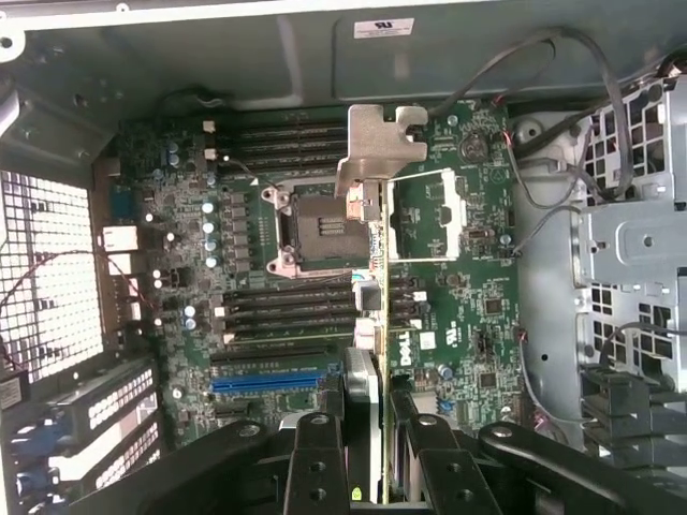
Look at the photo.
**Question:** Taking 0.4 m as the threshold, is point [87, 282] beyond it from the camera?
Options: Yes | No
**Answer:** No

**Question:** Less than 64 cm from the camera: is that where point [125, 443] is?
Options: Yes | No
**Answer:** Yes

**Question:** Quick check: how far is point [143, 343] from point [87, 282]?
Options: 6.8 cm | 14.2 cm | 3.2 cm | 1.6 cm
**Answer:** 6.8 cm

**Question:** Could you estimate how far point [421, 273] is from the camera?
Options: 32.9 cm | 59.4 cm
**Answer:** 32.9 cm

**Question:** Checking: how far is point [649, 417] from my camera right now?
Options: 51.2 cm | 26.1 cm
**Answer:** 26.1 cm

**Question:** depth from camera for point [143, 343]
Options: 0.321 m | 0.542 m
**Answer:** 0.321 m

